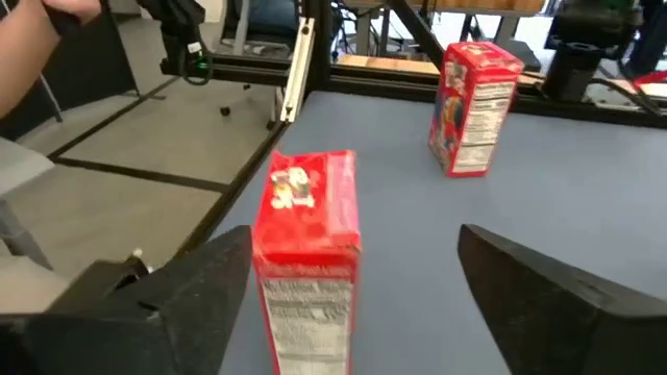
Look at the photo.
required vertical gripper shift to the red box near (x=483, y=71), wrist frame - Up by 5 centimetres
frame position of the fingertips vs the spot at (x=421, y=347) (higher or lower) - Higher
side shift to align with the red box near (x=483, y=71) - Right by 12 centimetres
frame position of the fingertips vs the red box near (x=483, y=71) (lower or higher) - Lower
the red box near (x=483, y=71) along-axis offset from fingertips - 21 centimetres
